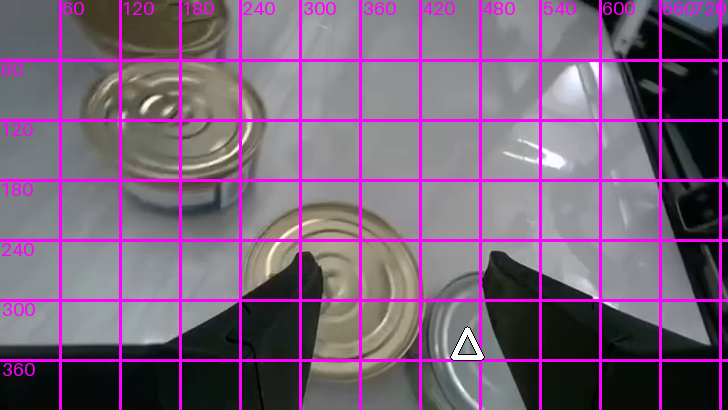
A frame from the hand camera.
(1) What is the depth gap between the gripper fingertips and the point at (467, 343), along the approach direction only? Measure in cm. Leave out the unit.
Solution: 5.7
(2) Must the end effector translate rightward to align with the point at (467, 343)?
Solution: yep
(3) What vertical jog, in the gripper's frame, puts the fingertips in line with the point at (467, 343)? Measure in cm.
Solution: 7.3 down
